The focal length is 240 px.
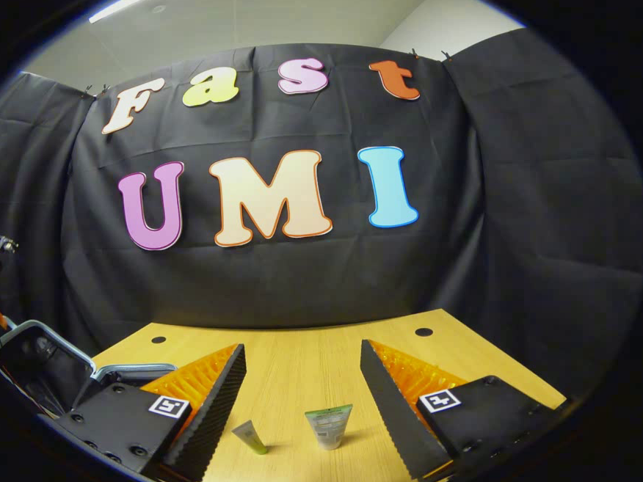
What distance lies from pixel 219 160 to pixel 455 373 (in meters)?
0.98

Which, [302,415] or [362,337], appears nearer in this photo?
[302,415]

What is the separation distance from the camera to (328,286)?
733 mm

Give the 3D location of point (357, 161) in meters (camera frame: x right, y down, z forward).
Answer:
(0.126, -0.305, 0.746)

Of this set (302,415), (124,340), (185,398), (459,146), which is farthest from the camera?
(459,146)

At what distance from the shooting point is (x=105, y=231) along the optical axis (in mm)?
602

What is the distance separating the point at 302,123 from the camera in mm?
729

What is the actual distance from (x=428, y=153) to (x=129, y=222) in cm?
112.9

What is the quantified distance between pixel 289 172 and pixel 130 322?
2.960ft

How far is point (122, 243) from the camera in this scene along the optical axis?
2.055ft

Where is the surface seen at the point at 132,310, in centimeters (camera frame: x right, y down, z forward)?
(-72.5, 30.8, 65.4)

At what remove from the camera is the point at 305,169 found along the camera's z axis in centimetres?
72.3

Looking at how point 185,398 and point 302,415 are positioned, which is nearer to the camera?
point 185,398

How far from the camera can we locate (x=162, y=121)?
64.7cm

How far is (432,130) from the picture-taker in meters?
0.78

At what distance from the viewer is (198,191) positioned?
670 millimetres

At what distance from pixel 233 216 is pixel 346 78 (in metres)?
0.78

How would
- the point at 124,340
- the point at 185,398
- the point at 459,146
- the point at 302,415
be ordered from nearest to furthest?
the point at 185,398 → the point at 302,415 → the point at 124,340 → the point at 459,146

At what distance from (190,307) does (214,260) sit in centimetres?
22.7

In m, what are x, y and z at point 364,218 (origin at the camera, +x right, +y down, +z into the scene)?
(0.138, -0.082, 0.740)

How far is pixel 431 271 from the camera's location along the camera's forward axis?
0.78m

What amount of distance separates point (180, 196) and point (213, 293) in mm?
380

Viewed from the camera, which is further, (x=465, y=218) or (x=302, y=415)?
(x=465, y=218)
